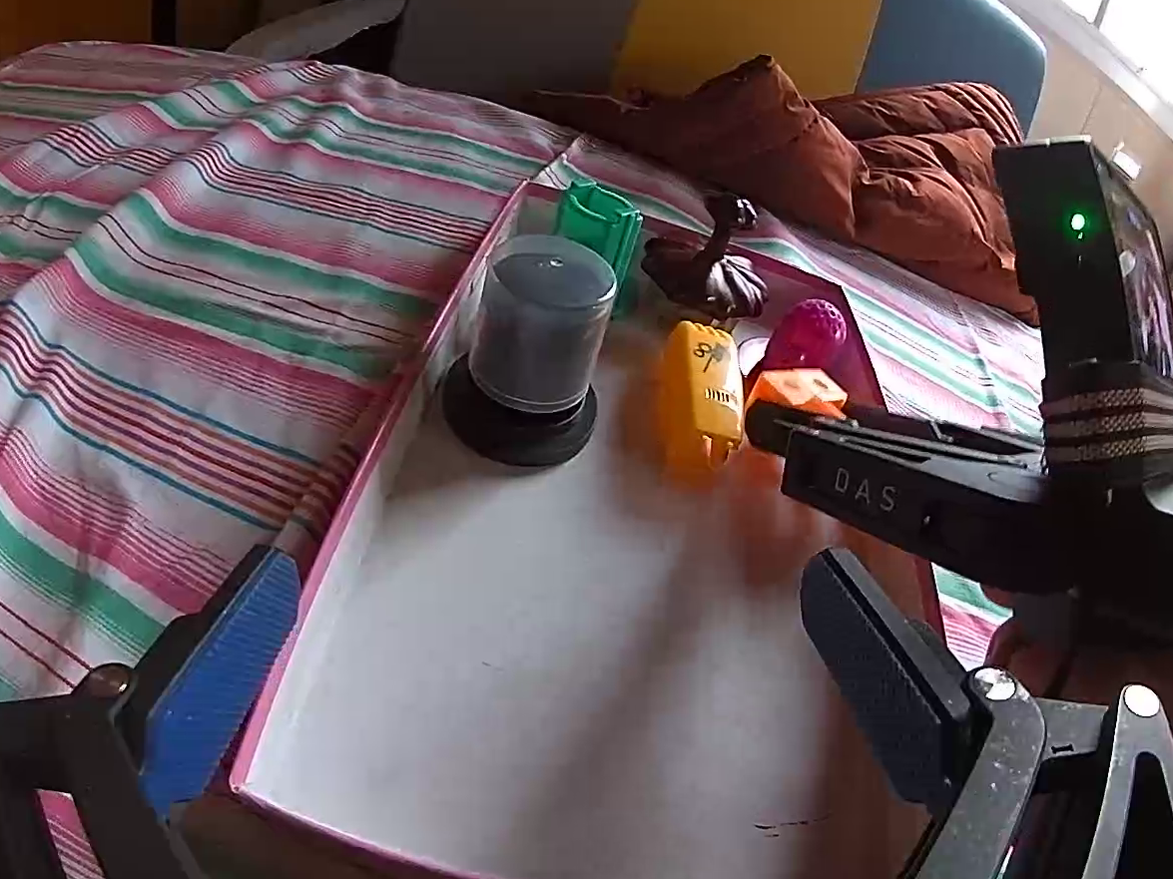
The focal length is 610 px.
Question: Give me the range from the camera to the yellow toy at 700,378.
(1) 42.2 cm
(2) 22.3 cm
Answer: 2

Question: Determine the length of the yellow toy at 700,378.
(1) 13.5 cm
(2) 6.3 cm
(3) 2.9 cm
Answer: 2

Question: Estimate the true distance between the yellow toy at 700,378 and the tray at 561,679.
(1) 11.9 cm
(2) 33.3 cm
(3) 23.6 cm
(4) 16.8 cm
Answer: 1

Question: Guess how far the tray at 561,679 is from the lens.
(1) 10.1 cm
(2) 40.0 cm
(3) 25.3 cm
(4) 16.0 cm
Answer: 4

